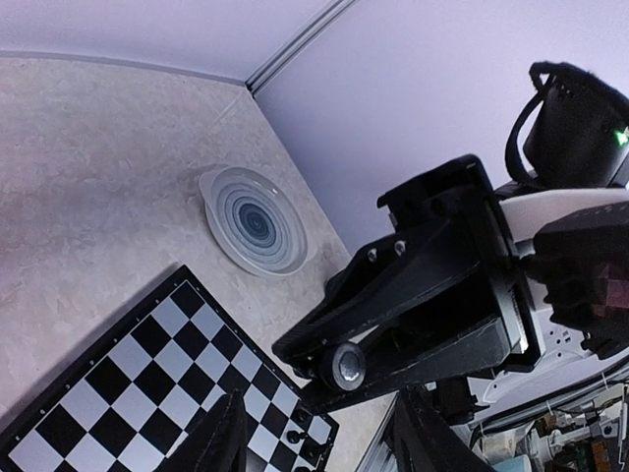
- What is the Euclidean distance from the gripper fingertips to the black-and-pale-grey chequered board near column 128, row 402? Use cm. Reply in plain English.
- The black-and-pale-grey chequered board is located 23.3 cm from the end effector's fingertips.
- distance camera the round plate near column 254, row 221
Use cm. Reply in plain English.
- From where the picture was taken, the round plate is about 50.7 cm away.
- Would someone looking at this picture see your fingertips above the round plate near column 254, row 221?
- No.
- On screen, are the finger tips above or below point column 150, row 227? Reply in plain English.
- The finger tips appear below point column 150, row 227 in the 2D image.
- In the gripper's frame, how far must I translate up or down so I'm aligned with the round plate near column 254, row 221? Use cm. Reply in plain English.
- The up/down offset of the round plate near column 254, row 221 from the tool axis, in the tool frame, is 11.6 cm down.
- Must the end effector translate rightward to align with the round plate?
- no
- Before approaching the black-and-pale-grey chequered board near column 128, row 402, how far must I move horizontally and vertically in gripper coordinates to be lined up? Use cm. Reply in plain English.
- The sideways and vertical offset from the gripper's axis to the black-and-pale-grey chequered board near column 128, row 402 is 15.8 cm to the left and 14.4 cm down.
